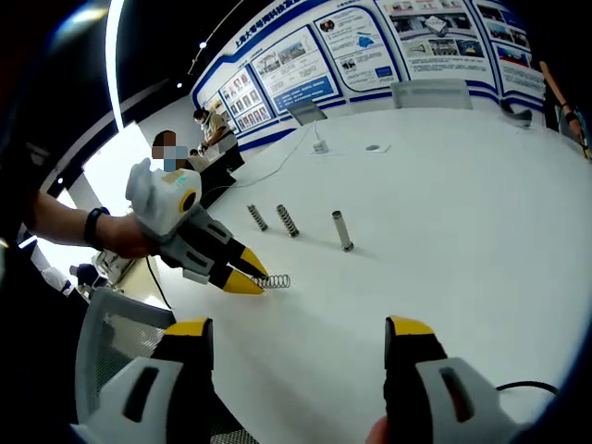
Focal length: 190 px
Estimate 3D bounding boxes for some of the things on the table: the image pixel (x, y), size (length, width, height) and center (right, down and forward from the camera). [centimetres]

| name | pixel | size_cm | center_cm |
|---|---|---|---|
| metal cylinder | [347, 244] | [1.6, 1.1, 5.4] | [5.8, 1.3, 23.2] |

